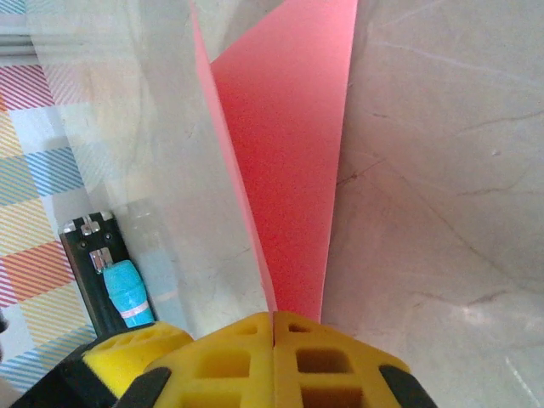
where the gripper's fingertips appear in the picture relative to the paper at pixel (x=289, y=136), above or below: below
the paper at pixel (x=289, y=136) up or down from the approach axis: up
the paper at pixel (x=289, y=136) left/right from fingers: 0.6 cm right
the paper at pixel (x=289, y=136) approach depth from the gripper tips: 5.8 cm
